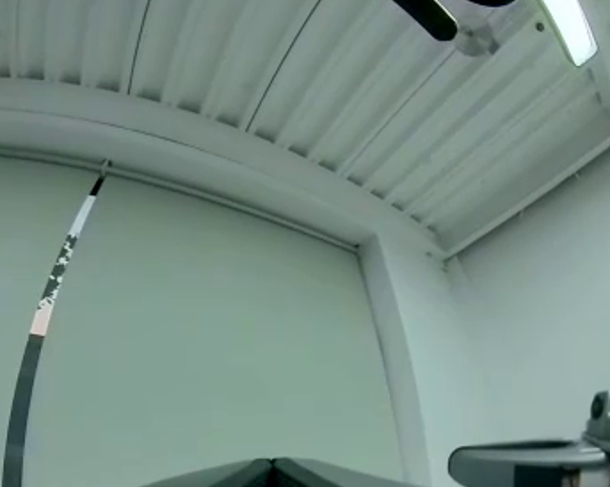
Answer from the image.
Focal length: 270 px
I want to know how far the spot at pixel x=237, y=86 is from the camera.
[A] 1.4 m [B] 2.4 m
A
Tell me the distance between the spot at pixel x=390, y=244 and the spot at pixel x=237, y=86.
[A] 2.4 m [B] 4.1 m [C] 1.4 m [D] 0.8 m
C
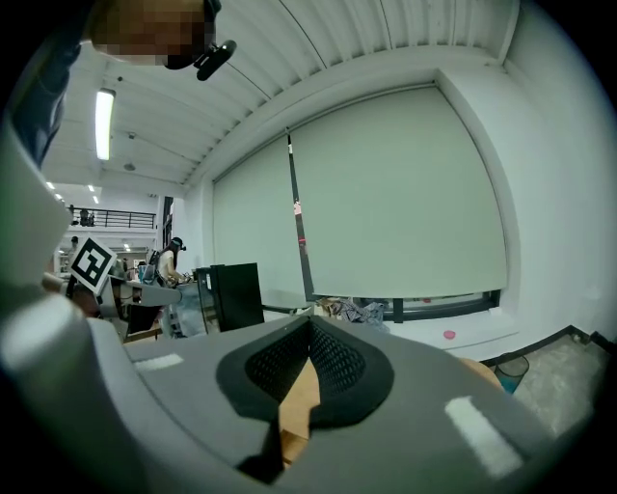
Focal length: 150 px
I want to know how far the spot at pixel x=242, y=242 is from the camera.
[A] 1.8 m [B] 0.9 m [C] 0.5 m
A
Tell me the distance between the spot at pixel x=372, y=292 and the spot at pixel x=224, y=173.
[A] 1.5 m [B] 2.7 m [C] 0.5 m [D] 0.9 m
B
